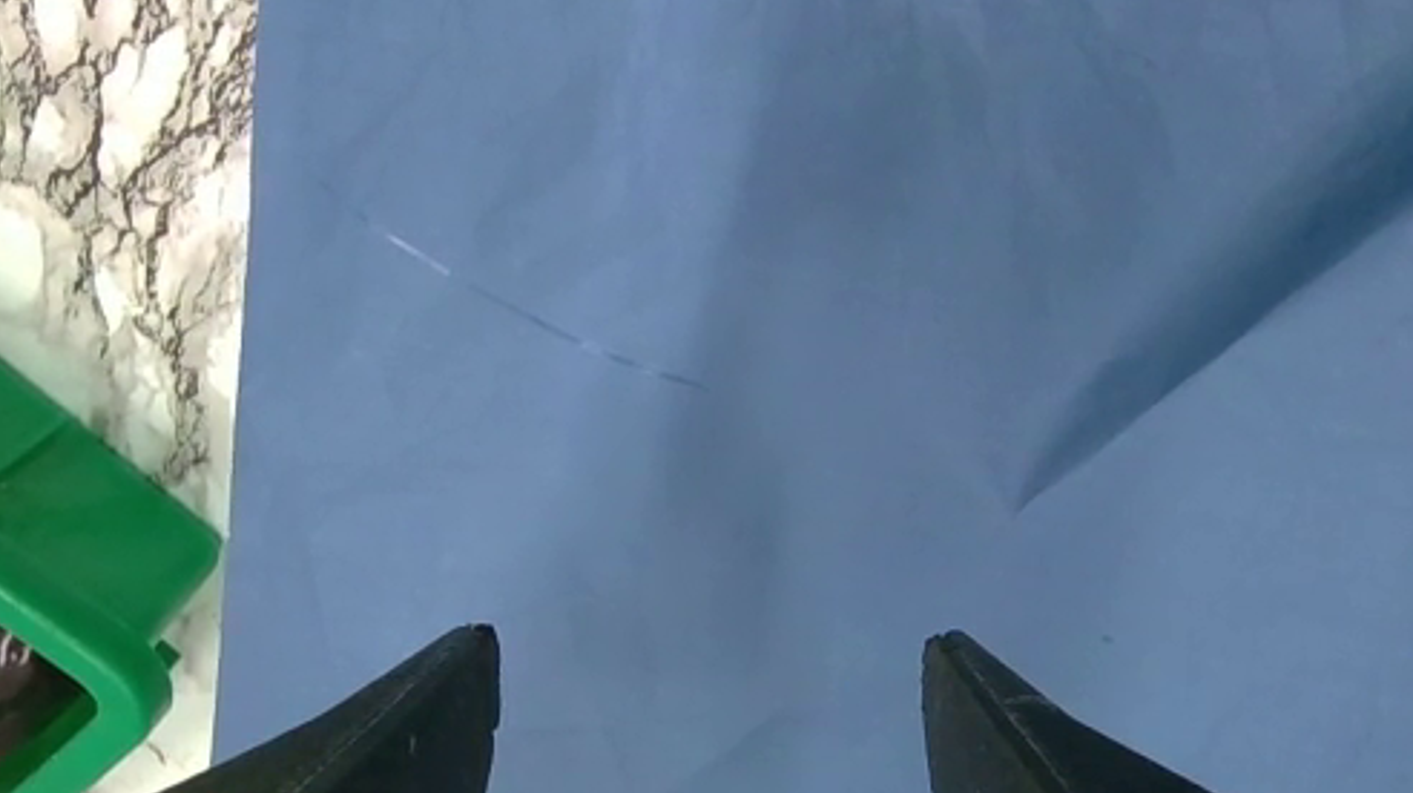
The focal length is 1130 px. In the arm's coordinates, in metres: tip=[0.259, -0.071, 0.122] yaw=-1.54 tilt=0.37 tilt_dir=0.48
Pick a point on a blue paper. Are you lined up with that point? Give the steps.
Blue paper: pixel (834, 239)
Where the gripper would land: (809, 342)
Error right in the image ≈ 0.005 m
Error up in the image ≈ 0.023 m
Image right, in the arm's axes = (cos(yaw), sin(yaw)) = (cos(-1.54), sin(-1.54)) = (0.031, -1.000)
Image up, in the arm's axes = (-sin(yaw), cos(yaw)) = (1.000, 0.031)
Move = error right · image right + error up · image up = 0.005 · (0.031, -1.000) + 0.023 · (1.000, 0.031) = (0.023, -0.004) m
Goal = tip + move = (0.259, -0.071) + (0.023, -0.004) = (0.282, -0.075) m
Distance to move = √(0.023² + (-0.004)²) = 0.023 m
Lined up (within 0.02 m)? 0.023 ≥ 0.02, so no
